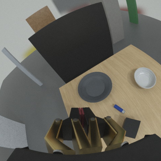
The block near x=131, y=127 and the plate near x=95, y=87 differ in depth, and the closer of them is the block.
Taking depth into account, the block near x=131, y=127 and the battery near x=119, y=109 are 0.089 metres apart.
The z-distance from the camera to point x=42, y=119 is 1.373 metres.
Of the two, the battery near x=119, y=109 and point x=110, y=77, the one nearest the camera is the battery near x=119, y=109.
